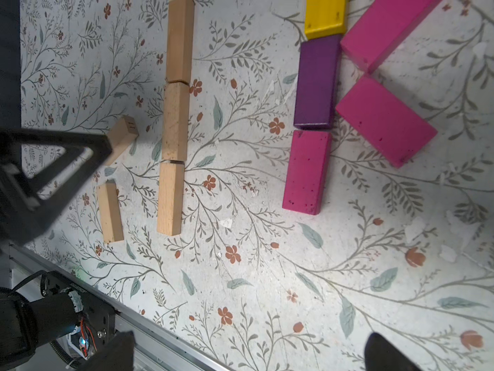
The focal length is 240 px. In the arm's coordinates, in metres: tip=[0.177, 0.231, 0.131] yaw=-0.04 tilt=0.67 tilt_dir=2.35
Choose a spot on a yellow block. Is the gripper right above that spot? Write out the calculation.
Yellow block: at (319, 18)
Where the gripper would land: (325, 271)
Gap right in the picture ≈ -0.002 m
Gap up in the picture ≈ 0.181 m
Picture right, in the arm's axes = (cos(yaw), sin(yaw)) = (cos(-0.04), sin(-0.04)) = (0.999, -0.040)
Picture up, in the arm's axes = (-sin(yaw), cos(yaw)) = (0.040, 0.999)
Move = gap right × picture right + gap up × picture up = -0.002 × (0.999, -0.040) + 0.181 × (0.040, 0.999) = (0.005, 0.181) m
New position = tip + move = (0.177, 0.231) + (0.005, 0.181) = (0.182, 0.412) m
Distance to move = √(0.005² + 0.181²) = 0.181 m
Lined up (within 0.02 m)? 0.181 ≥ 0.02, so no
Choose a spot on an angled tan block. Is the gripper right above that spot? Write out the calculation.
Angled tan block: at (170, 198)
Where the gripper would land: (325, 271)
Gap right in the picture ≈ -0.164 m
Gap up in the picture ≈ 0.056 m
Picture right, in the arm's axes = (cos(yaw), sin(yaw)) = (cos(-0.04), sin(-0.04)) = (0.999, -0.040)
Picture up, in the arm's axes = (-sin(yaw), cos(yaw)) = (0.040, 0.999)
Move = gap right × picture right + gap up × picture up = -0.164 × (0.999, -0.040) + 0.056 × (0.040, 0.999) = (-0.162, 0.063) m
New position = tip + move = (0.177, 0.231) + (-0.162, 0.063) = (0.015, 0.294) m
Distance to move = √((-0.162)² + 0.063²) = 0.174 m
Lined up (within 0.02 m)? 0.174 ≥ 0.02, so no
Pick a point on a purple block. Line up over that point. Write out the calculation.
Purple block: at (319, 51)
Where the gripper would land: (325, 271)
Gap right in the picture ≈ -0.002 m
Gap up in the picture ≈ 0.159 m
Picture right, in the arm's axes = (cos(yaw), sin(yaw)) = (cos(-0.04), sin(-0.04)) = (0.999, -0.040)
Picture up, in the arm's axes = (-sin(yaw), cos(yaw)) = (0.040, 0.999)
Move = gap right × picture right + gap up × picture up = -0.002 × (0.999, -0.040) + 0.159 × (0.040, 0.999) = (0.004, 0.159) m
New position = tip + move = (0.177, 0.231) + (0.004, 0.159) = (0.181, 0.390) m
Distance to move = √(0.004² + 0.159²) = 0.159 m
Lined up before moving (within 0.02 m)? 0.159 ≥ 0.02, so no
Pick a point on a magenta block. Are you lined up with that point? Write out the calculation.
Magenta block: at (310, 149)
Where the gripper would land: (325, 271)
Gap right in the picture ≈ -0.009 m
Gap up in the picture ≈ 0.092 m
Picture right, in the arm's axes = (cos(yaw), sin(yaw)) = (cos(-0.04), sin(-0.04)) = (0.999, -0.040)
Picture up, in the arm's axes = (-sin(yaw), cos(yaw)) = (0.040, 0.999)
Move = gap right × picture right + gap up × picture up = -0.009 × (0.999, -0.040) + 0.092 × (0.040, 0.999) = (-0.005, 0.092) m
New position = tip + move = (0.177, 0.231) + (-0.005, 0.092) = (0.172, 0.323) m
Distance to move = √((-0.005)² + 0.092²) = 0.092 m
Lined up (within 0.02 m)? 0.092 ≥ 0.02, so no
